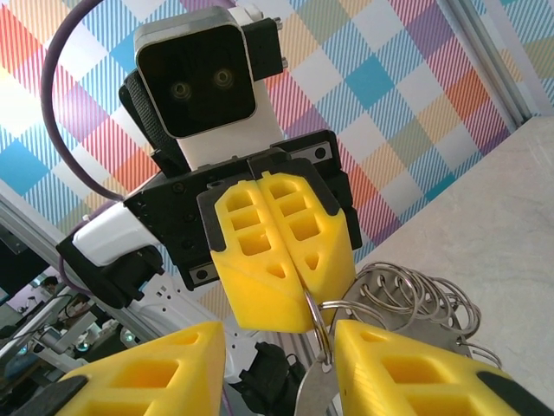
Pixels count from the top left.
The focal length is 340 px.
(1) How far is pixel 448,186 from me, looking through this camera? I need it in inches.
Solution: 33.5
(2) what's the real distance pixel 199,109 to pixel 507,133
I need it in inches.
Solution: 37.0
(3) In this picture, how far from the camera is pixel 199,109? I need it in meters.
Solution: 0.146
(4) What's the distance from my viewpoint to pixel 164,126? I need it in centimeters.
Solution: 14.6
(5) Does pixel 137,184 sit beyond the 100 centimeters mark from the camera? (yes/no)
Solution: No.
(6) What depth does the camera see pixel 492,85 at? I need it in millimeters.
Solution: 795
